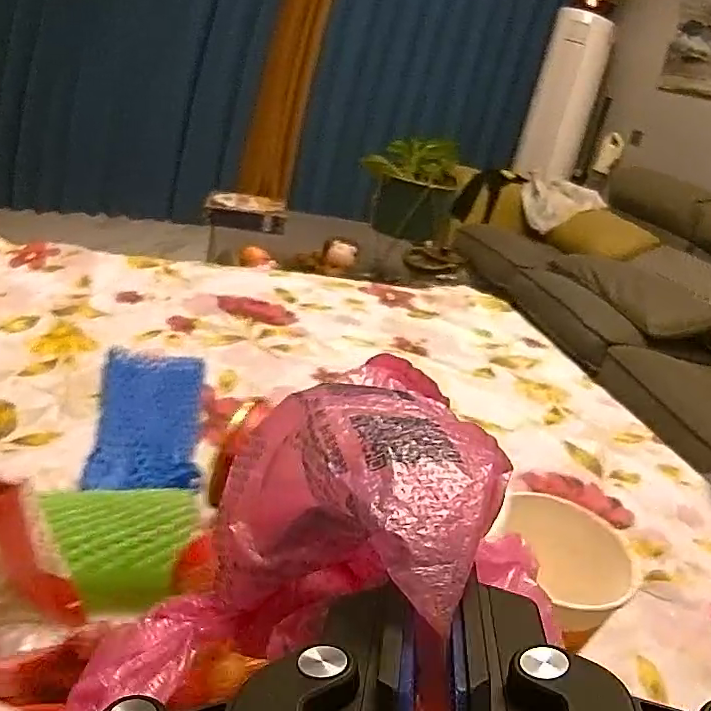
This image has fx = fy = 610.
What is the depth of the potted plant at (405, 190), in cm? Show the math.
Physical span ≈ 20.5 cm
Edges: (375, 190), (458, 190)
Apparent span = 458 - 375 = 83 px
Distance from the camera = focal length · physical span / apparent span = 610 · 20.5 / 83 = 150.7 cm
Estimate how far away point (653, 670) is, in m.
0.288
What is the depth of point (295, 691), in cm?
6.8
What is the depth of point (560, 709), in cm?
6.8
